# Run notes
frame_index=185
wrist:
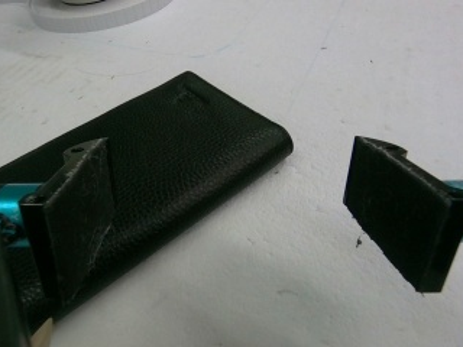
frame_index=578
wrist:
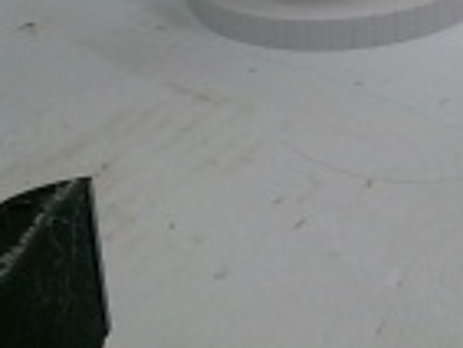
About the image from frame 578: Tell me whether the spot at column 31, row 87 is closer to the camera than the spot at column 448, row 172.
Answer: No
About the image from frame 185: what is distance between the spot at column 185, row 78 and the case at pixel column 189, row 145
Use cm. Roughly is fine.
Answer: 6 cm
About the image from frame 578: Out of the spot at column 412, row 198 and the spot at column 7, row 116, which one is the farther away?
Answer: The spot at column 7, row 116
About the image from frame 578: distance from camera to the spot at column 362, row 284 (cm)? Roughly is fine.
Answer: 21 cm
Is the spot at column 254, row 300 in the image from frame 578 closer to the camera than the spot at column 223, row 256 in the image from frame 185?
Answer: No
